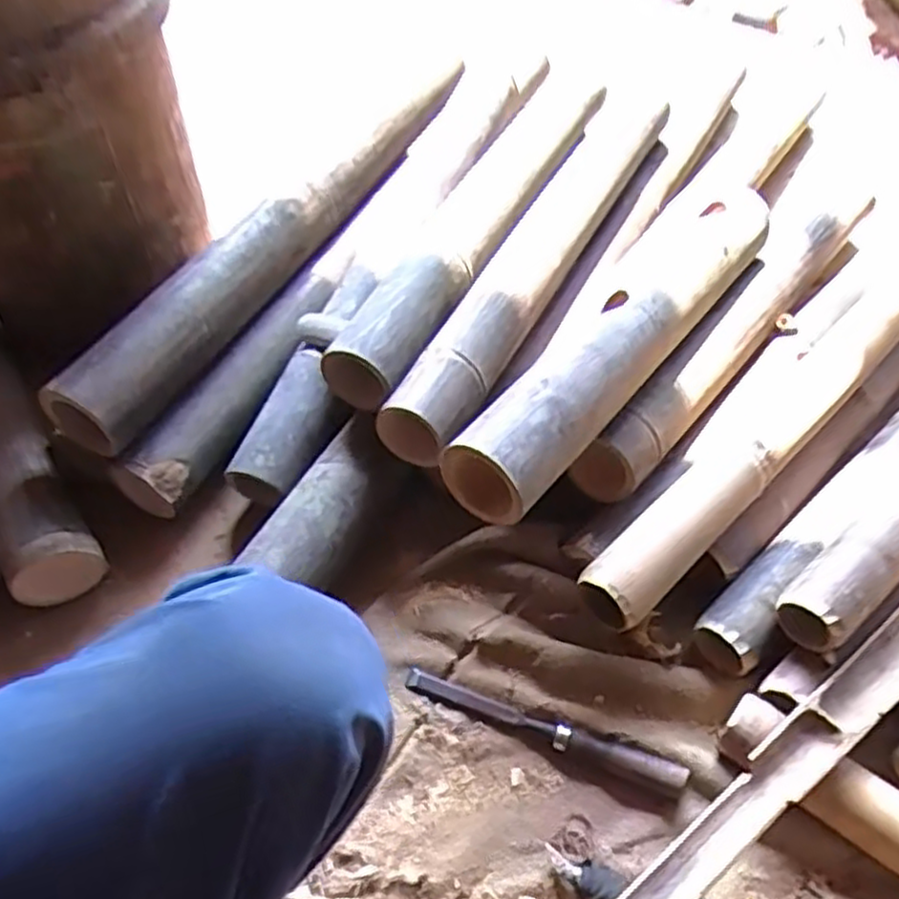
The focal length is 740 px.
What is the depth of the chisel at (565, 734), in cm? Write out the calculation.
Endpoints: (405, 678), (687, 785)
True size ~ 25.2 cm
Size in pixels = sqrt((687 - 405)**2 + (785 - 678)**2) = 302 px
Depth = focal length * true size / size in pixels = 740 * 25.2 / 302 = 61.7 cm
